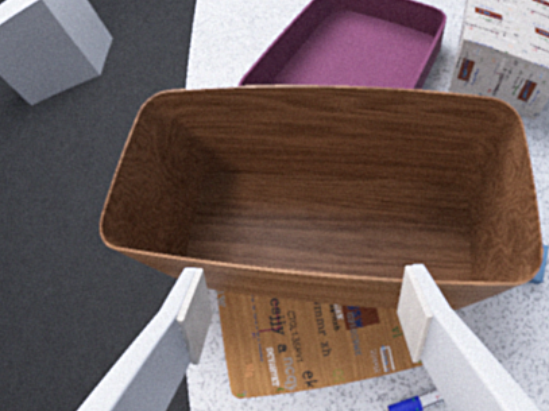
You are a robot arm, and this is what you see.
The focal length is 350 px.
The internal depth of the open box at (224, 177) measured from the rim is 15.6 cm.
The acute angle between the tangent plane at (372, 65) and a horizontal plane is 0°.
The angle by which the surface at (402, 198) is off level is 0°.
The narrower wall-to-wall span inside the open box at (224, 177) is 14.6 cm.
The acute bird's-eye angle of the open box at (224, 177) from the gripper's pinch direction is 8°.
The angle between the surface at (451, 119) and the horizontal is 90°.
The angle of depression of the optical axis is 64°.
